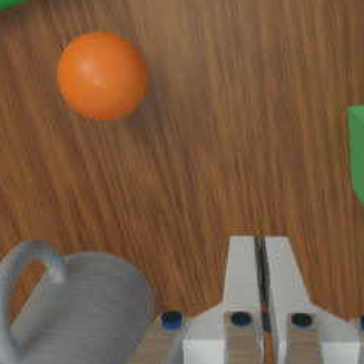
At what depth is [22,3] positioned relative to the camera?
250mm

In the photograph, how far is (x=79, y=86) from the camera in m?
0.22

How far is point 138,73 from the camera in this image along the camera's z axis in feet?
0.74

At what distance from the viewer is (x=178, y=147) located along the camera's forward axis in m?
0.27

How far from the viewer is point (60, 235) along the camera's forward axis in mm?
300

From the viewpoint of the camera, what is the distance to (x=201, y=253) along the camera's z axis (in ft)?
0.98
